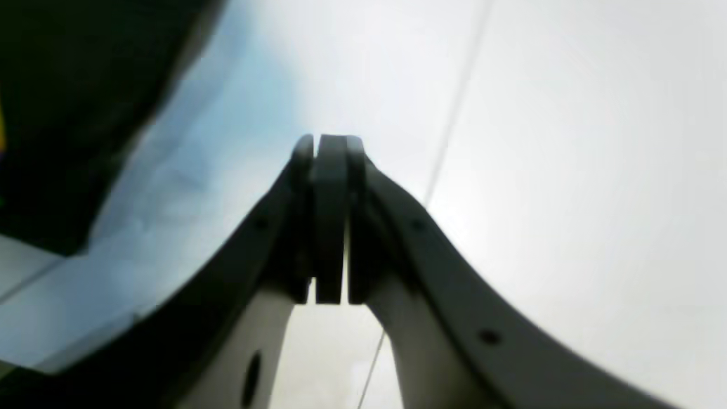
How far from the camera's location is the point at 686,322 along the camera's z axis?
23.1cm

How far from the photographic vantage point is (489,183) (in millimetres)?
208

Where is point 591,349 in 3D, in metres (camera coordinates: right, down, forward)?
(0.130, 0.083, 0.230)

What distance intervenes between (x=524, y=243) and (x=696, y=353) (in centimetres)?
12.6

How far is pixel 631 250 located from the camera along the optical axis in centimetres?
22.1

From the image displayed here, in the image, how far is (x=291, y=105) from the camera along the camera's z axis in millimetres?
192

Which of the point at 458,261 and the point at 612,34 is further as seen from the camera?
the point at 612,34

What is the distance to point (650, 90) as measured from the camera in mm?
207

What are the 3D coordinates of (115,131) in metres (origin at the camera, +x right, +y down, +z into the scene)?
(-0.126, -0.037, 0.186)

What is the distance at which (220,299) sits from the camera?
62 millimetres

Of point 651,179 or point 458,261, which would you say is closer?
point 458,261

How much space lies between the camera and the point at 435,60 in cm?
19.5

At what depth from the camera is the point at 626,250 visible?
221mm

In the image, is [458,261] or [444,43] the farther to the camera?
[444,43]

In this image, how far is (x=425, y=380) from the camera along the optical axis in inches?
2.82

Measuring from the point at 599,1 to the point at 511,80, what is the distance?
5.7 cm

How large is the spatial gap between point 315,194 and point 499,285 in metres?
0.16

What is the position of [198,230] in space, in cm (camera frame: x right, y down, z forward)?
(-8.8, 1.4, 20.0)

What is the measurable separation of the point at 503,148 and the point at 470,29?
0.06 meters

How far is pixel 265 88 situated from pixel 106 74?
0.259 ft

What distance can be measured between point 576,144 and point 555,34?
0.186ft
